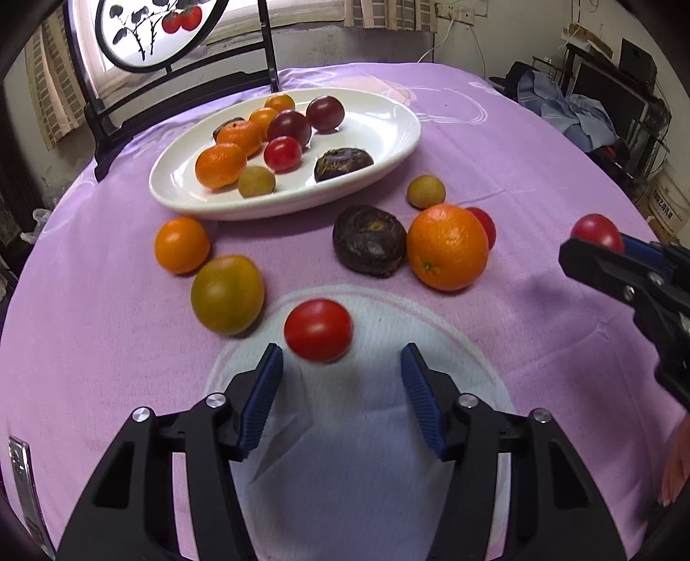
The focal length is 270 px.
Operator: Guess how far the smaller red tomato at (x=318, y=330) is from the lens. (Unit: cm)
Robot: 11.0 centimetres
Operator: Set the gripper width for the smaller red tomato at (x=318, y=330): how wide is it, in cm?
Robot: 3.1 centimetres
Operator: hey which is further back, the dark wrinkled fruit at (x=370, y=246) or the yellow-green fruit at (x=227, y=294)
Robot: the dark wrinkled fruit
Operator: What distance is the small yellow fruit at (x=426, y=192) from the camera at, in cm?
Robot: 16.7 centimetres
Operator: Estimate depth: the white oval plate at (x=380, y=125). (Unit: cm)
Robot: 23.7 centimetres
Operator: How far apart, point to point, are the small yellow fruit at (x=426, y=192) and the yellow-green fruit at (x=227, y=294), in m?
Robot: 0.140 metres
